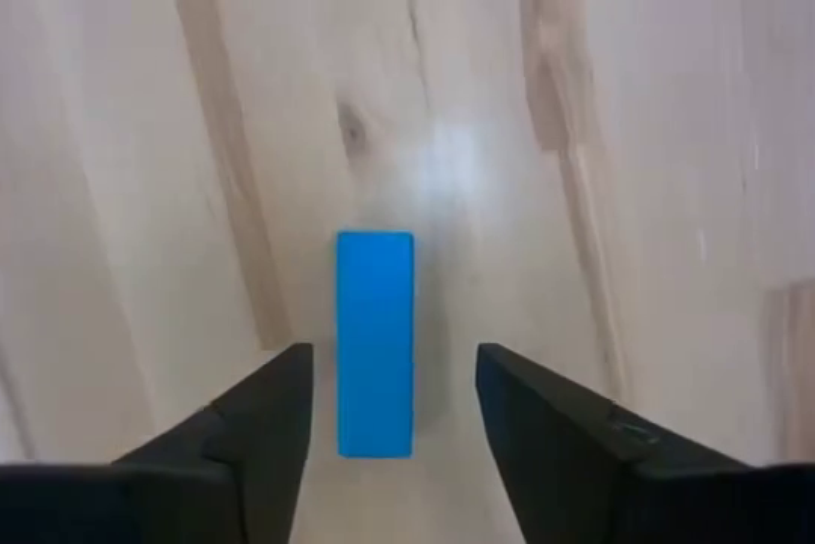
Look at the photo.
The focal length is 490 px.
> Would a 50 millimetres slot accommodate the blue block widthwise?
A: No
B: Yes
B: Yes
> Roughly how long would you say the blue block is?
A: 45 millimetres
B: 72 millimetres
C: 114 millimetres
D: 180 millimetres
B: 72 millimetres
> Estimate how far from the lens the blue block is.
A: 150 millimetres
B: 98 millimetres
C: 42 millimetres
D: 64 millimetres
A: 150 millimetres
